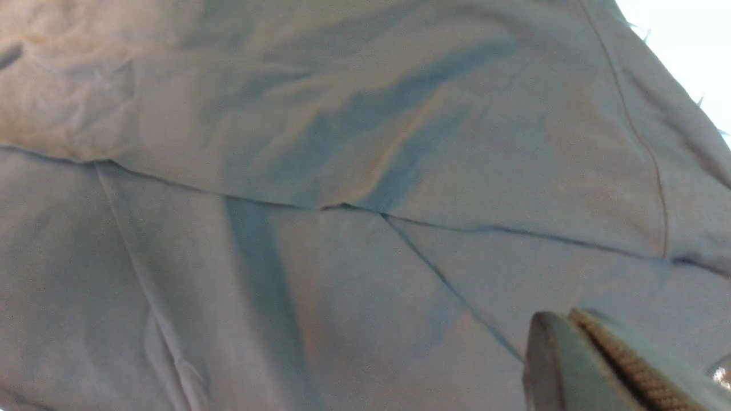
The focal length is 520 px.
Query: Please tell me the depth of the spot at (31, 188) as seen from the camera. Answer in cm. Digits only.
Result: 35.1
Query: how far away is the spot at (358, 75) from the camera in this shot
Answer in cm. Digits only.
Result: 33.4
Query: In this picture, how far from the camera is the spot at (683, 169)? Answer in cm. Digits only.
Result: 31.8
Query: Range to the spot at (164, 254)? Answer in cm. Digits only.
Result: 34.7
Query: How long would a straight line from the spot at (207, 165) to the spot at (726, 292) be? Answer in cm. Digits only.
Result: 32.9
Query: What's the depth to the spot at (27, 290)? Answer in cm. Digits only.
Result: 35.0
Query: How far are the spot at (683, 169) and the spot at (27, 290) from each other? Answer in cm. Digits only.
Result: 43.1
